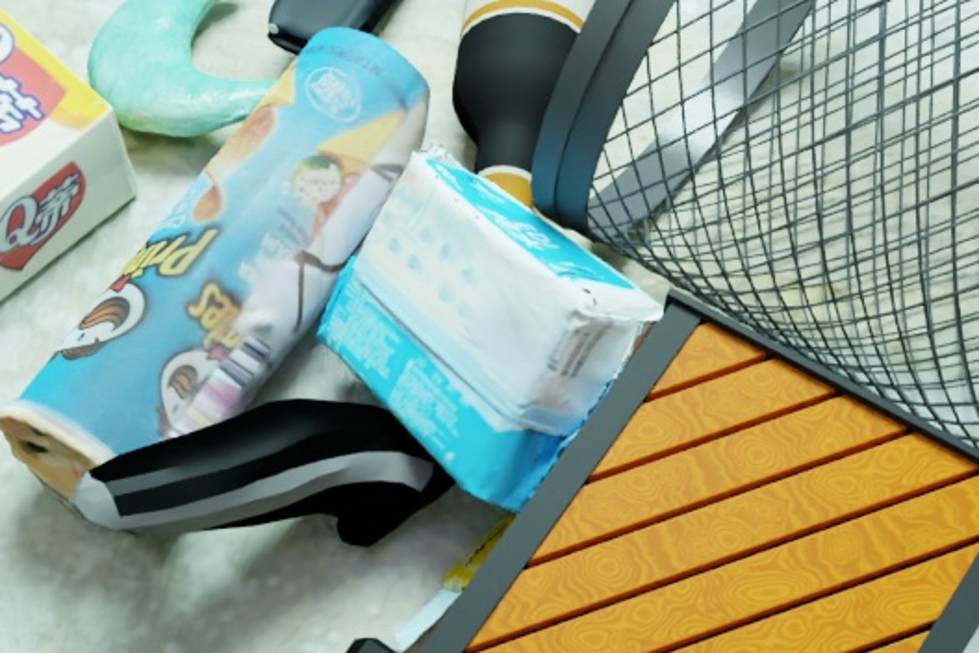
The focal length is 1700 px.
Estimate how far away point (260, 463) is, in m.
0.62
